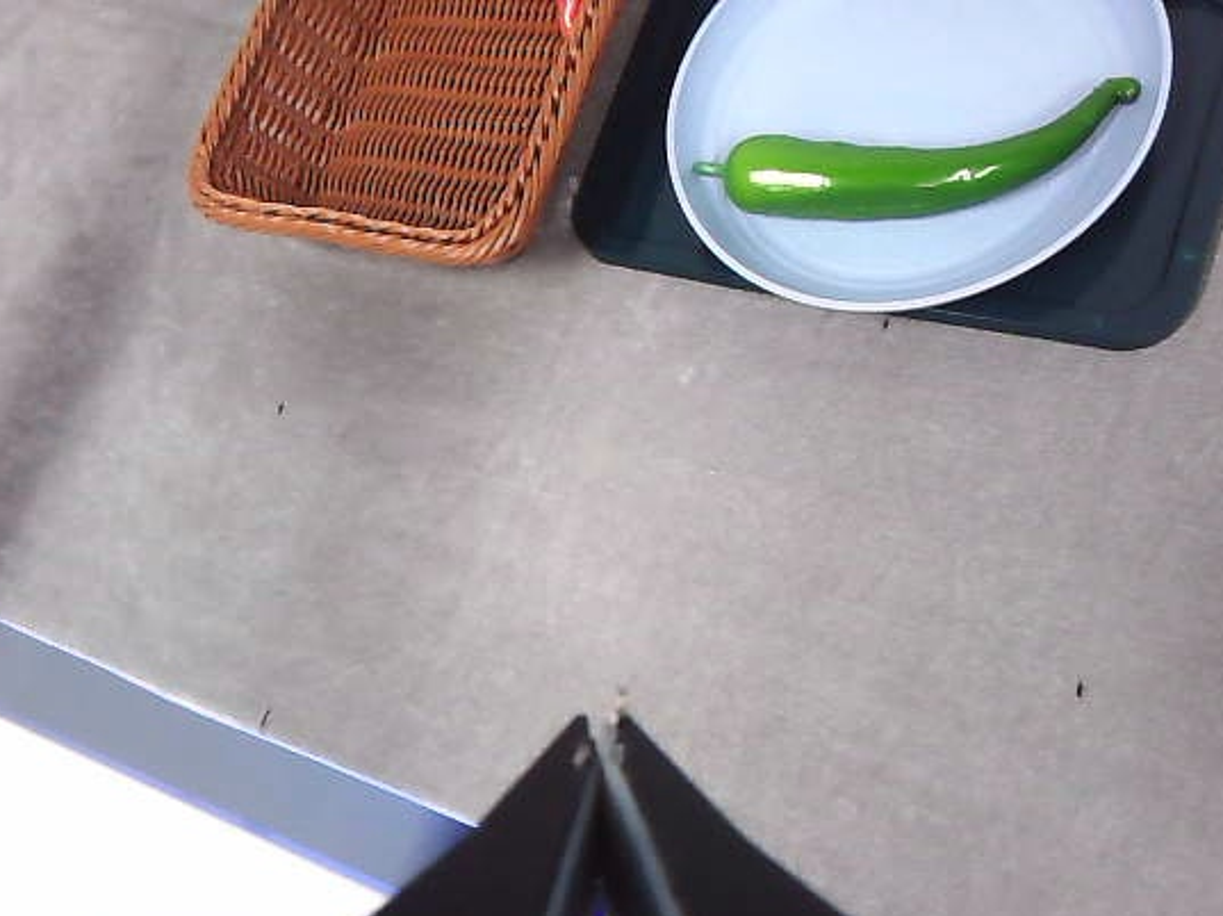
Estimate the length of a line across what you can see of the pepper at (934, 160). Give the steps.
Real size ≈ 14.1 cm
Endpoints: (729, 193), (1091, 135)
Apparent size = √((1091 − 729)² + (193 − 135)²) = 367 px
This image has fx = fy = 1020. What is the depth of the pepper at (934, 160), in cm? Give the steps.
Distance from the camera = focal length × real size / apparent size = 1020 × 14.1 / 367 = 39.2 cm
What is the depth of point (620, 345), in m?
0.47
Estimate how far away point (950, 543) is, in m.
0.40
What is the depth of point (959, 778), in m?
0.38
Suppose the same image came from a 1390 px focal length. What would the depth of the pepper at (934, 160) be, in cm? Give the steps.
Distance from the camera = focal length × real size / apparent size = 1390 × 14.1 / 367 = 53.4 cm
